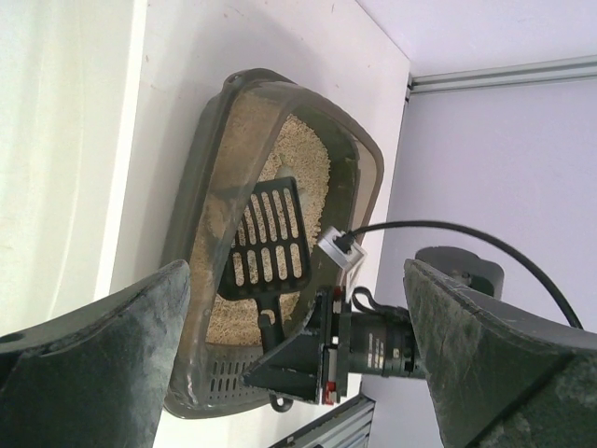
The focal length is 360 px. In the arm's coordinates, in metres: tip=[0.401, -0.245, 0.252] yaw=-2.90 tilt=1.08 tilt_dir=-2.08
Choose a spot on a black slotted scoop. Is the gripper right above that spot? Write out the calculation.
Black slotted scoop: at (268, 265)
Going straight down, the gripper lands at: (125, 230)
Gap right in the image ≈ 0.148 m
Gap up in the image ≈ -0.061 m
Image right, in the arm's axes = (cos(yaw), sin(yaw)) = (cos(-2.90), sin(-2.90)) = (-0.971, -0.239)
Image up, in the arm's axes = (-sin(yaw), cos(yaw)) = (0.239, -0.971)
Move = gap right × image right + gap up × image up = 0.148 × (-0.971, -0.239) + (-0.061) × (0.239, -0.971) = (-0.158, 0.024) m
New position = tip + move = (0.401, -0.245) + (-0.158, 0.024) = (0.243, -0.221) m
Distance to move = √((-0.158)² + 0.024²) = 0.160 m
Lined up (within 0.02 m)? 0.160 ≥ 0.02, so no
